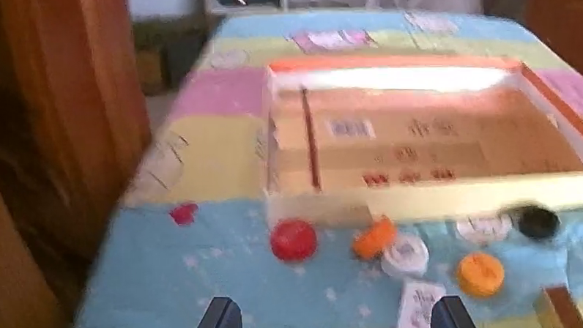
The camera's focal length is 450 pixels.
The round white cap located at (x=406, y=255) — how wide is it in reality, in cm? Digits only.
2.9

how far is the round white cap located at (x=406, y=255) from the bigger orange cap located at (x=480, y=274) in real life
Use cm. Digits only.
4.9

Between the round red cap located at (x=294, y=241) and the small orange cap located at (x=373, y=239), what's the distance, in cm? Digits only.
5.1

